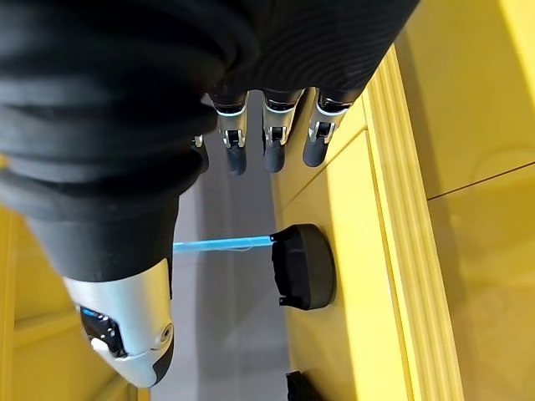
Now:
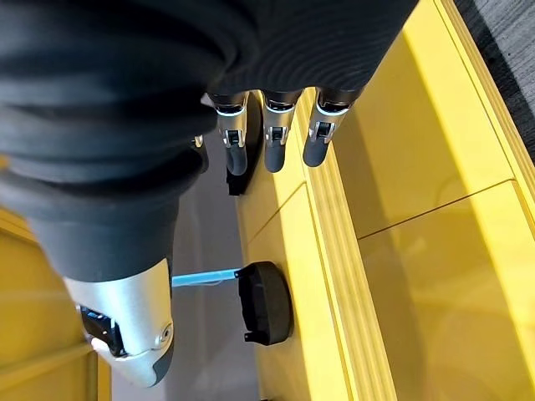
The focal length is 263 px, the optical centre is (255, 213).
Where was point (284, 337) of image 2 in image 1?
[324, 304]
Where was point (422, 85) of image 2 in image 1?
[500, 23]
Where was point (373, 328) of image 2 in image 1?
[438, 301]
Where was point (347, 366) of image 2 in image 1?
[405, 339]
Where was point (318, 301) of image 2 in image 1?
[371, 267]
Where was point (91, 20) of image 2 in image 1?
on the gripper
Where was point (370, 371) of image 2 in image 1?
[432, 347]
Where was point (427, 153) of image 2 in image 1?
[500, 106]
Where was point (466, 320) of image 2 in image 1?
[526, 298]
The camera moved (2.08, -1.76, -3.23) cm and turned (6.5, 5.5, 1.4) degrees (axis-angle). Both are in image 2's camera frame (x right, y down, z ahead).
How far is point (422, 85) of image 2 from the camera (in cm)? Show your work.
Match in image 1: (500, 23)
Lens distortion: too large to triangulate
Depth: about 53.1 cm
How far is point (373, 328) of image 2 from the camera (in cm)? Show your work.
Match in image 1: (438, 301)
Lens distortion: small
Without the rotation = (438, 301) rotated by (-6.5, -5.5, -1.4) degrees = (412, 325)
Disparity in x = 412 - 373 = 39 px
Pixels from centre = 412 - 255 = 157 px
Depth = (focal length * move right - pixels from centre * move ahead) / disparity = (263 * 2.08 - 157 * (-3.23)) / 39 = (547.04 - (-507.11)) / 39 = 1054.15 / 39 = 27.0 cm
